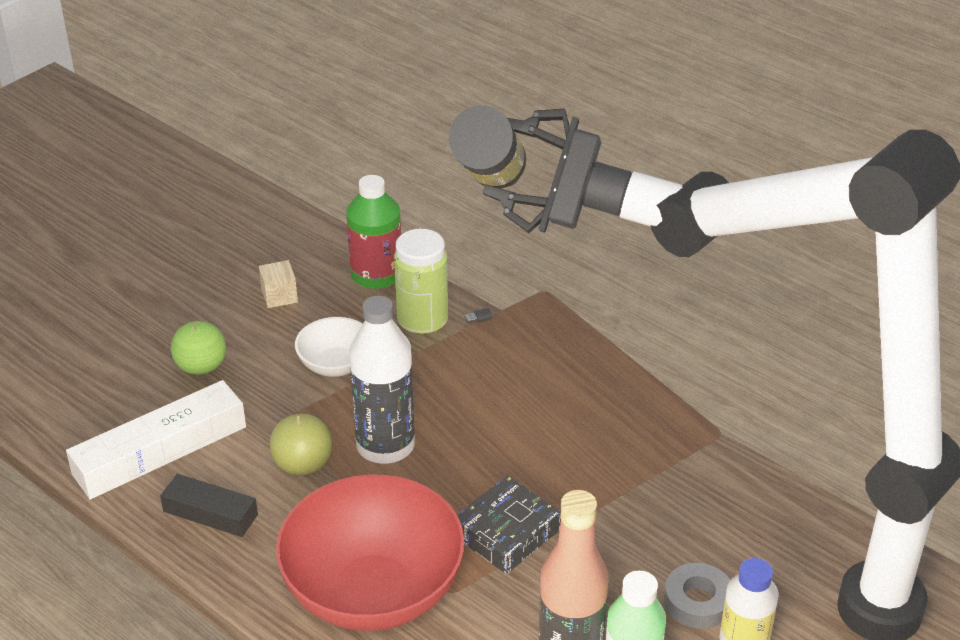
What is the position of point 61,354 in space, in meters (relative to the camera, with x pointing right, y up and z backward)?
(-0.485, -0.040, -1.806)

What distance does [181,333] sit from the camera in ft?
5.750

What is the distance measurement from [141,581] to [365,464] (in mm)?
1151

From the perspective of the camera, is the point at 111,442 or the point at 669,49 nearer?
the point at 111,442

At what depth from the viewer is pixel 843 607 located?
1.500 meters

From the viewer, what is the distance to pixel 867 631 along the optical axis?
148.3 cm

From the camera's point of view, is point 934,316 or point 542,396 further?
point 542,396

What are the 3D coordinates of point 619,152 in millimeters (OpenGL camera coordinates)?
(328, 394, -3666)

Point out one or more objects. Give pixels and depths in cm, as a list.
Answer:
- bottle (574, 576): 134.6 cm
- jar (421, 281): 177.3 cm

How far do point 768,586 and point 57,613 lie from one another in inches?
61.80

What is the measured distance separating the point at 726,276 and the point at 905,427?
1.988 m

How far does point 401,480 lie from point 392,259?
39.1cm

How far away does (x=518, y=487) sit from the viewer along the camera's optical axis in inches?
63.25

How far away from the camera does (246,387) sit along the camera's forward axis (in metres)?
1.763

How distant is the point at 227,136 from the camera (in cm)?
371.8

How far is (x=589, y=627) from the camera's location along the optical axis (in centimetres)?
138.3

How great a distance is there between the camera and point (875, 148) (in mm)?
3677

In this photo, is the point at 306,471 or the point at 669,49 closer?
the point at 306,471
